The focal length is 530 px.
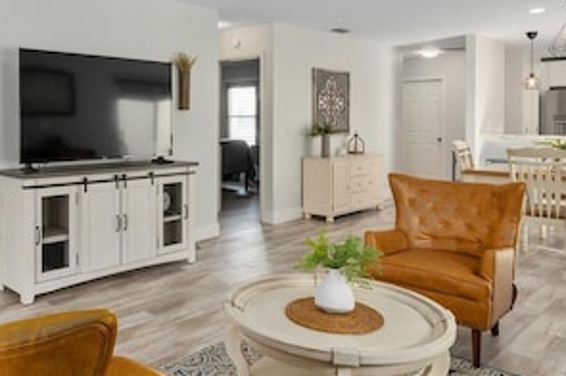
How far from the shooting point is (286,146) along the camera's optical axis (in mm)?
6810

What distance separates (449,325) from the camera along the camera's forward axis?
7.65ft

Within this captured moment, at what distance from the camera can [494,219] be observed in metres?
3.39

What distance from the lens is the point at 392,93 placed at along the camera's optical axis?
9.06 meters

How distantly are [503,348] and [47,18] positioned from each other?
12.6 ft

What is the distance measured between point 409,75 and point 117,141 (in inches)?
251

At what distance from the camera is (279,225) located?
6613 millimetres

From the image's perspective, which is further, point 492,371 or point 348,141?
point 348,141

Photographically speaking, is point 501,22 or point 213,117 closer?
point 213,117

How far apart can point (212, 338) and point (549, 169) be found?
348 centimetres

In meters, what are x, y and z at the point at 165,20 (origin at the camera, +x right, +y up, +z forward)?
(-1.15, 1.65, 4.95)

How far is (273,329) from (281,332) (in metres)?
0.04

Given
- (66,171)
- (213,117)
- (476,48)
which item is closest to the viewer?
(66,171)

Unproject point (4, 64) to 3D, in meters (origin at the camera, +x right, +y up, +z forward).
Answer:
(-2.14, 0.95, 3.70)

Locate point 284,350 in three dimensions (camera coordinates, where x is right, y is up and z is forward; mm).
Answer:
(-16, -573, 2033)

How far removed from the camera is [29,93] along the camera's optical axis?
3.62m

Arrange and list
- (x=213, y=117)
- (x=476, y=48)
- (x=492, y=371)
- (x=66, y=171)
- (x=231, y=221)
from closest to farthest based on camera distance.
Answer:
(x=492, y=371) < (x=66, y=171) < (x=213, y=117) < (x=231, y=221) < (x=476, y=48)

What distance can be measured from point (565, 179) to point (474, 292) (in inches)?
101

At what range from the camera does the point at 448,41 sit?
8395 mm

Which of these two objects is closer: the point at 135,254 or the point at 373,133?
the point at 135,254

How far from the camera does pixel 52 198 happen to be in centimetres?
376

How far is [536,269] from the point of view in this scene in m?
5.03

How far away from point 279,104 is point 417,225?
11.0ft
